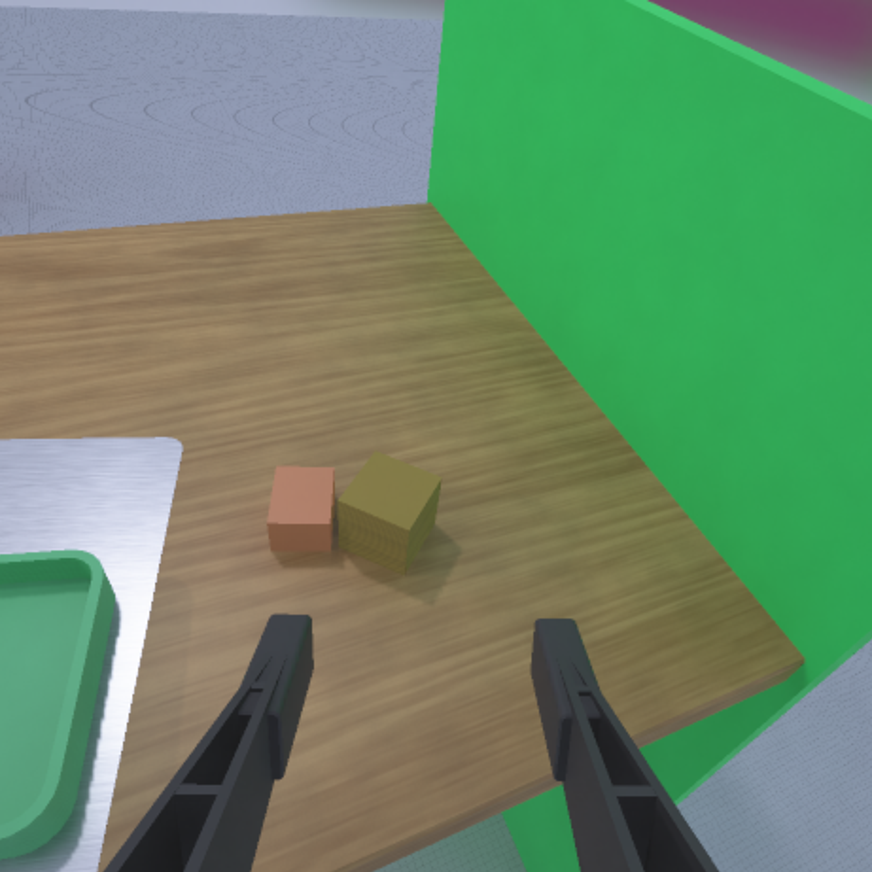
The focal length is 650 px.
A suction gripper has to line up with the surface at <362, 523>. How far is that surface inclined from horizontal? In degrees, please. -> Approx. 89°
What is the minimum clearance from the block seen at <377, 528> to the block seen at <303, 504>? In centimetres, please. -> Approx. 0.5 cm
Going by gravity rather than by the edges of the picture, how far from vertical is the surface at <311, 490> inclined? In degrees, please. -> Approx. 90°
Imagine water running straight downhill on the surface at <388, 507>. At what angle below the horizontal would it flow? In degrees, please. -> Approx. 1°
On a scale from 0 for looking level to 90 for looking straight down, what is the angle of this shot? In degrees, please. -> Approx. 44°
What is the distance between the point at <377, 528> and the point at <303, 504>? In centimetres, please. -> Approx. 5.2 cm
